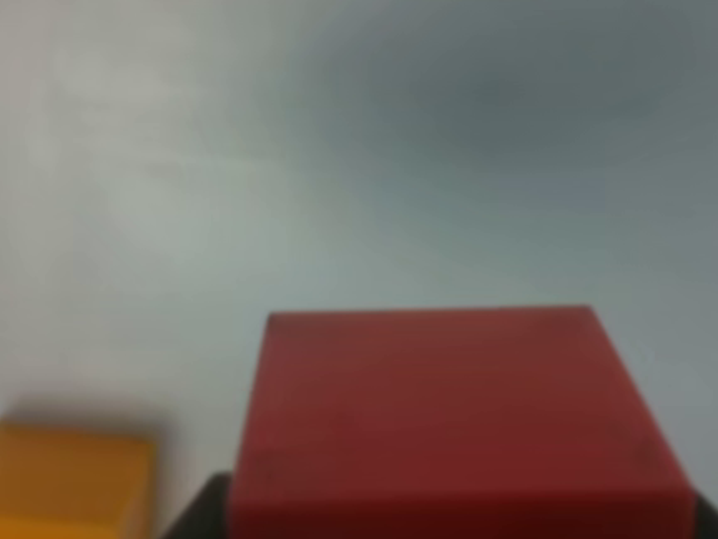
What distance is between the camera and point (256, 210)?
0.243 m

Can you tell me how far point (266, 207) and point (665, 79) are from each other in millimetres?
98

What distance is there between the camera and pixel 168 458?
0.262 meters

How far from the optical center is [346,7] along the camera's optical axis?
229 millimetres

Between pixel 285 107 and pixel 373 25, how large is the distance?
0.091 ft

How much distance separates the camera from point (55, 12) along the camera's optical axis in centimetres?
23.0

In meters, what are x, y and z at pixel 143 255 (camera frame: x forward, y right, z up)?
(0.246, -0.052, 0.003)

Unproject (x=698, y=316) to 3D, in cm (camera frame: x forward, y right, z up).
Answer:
(25.1, 8.5, -1.2)

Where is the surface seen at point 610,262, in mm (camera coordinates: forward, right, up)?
(246, 62, 2)

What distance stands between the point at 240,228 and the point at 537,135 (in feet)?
0.244

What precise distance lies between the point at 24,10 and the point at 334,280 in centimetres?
9.3

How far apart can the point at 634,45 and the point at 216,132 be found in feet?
0.323

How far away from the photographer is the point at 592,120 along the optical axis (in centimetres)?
23.6

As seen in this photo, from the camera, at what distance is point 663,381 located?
0.256m

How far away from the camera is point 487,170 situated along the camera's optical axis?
0.240 m

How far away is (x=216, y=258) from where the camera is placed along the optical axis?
24.7cm

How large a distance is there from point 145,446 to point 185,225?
0.058 m

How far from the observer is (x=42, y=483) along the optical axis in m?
0.238
